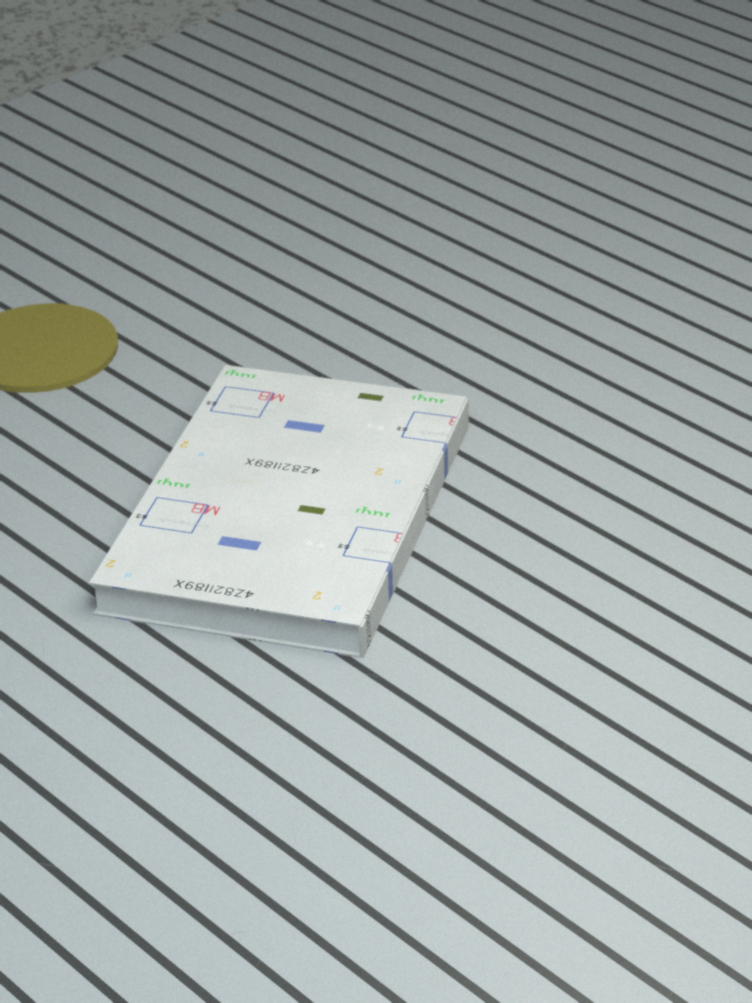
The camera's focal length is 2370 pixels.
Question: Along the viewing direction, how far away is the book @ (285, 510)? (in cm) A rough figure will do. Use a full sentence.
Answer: Relative to the camera, the book @ (285, 510) sits at a depth of 114 cm.

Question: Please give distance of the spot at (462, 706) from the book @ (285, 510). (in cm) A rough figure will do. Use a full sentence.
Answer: Taking depth into account, the spot at (462, 706) and the book @ (285, 510) are 15 cm apart.

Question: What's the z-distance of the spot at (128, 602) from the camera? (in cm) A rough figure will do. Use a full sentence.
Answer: The spot at (128, 602) sits 110 cm from the camera.

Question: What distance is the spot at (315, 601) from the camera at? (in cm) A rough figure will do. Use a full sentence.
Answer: Along the camera's viewing axis, the spot at (315, 601) is 108 cm out.

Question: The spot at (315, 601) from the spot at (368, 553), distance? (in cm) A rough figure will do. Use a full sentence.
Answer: The straight-line distance between the spot at (315, 601) and the spot at (368, 553) is 4 cm.

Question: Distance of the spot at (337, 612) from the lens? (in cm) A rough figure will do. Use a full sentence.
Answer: The spot at (337, 612) appears at a camera distance of 107 cm.

